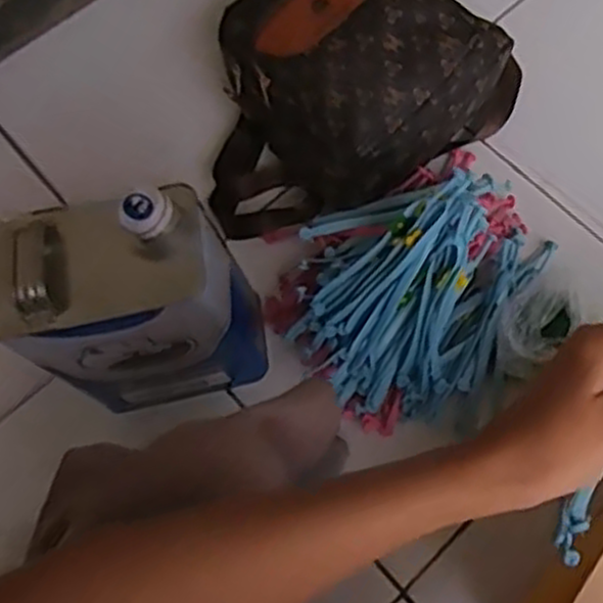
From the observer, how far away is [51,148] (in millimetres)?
1090

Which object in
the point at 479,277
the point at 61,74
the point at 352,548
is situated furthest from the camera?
the point at 61,74

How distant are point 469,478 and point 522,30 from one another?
741 millimetres

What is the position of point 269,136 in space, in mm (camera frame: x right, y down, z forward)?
(-33, -185, 884)

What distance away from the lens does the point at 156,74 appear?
110.2 centimetres

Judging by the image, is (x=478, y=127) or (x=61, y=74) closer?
(x=478, y=127)

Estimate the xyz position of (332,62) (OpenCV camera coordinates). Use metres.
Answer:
(0.032, -0.239, 0.777)

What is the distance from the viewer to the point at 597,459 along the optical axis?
31.9 cm

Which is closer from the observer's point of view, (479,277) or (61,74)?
(479,277)

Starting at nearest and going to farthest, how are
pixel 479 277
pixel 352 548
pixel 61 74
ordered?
pixel 352 548, pixel 479 277, pixel 61 74

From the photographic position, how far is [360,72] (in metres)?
0.770

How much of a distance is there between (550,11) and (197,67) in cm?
48.8

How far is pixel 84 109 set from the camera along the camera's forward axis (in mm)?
1090

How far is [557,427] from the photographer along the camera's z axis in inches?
12.64

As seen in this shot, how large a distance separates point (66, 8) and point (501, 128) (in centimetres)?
57.1

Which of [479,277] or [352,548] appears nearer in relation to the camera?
[352,548]

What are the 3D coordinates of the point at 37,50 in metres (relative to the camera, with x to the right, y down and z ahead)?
(-0.327, -0.321, 1.039)

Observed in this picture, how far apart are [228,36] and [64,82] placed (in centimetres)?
31.3

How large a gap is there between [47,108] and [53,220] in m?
0.451

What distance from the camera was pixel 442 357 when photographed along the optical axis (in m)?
0.782

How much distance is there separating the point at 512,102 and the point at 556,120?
6.1cm

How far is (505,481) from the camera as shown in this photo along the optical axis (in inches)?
12.81

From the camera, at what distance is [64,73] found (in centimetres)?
106.4
